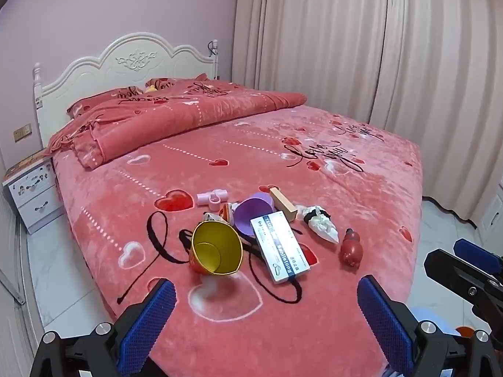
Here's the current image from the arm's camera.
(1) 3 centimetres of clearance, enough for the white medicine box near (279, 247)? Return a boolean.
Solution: false
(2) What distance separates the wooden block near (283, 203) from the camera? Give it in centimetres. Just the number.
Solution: 46
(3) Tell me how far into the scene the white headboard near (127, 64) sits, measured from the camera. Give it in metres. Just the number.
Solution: 1.31
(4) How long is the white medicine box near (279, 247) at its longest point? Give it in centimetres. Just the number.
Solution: 11
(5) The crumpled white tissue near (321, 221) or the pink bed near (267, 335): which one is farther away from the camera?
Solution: crumpled white tissue
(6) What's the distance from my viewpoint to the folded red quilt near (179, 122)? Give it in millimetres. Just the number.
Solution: 864
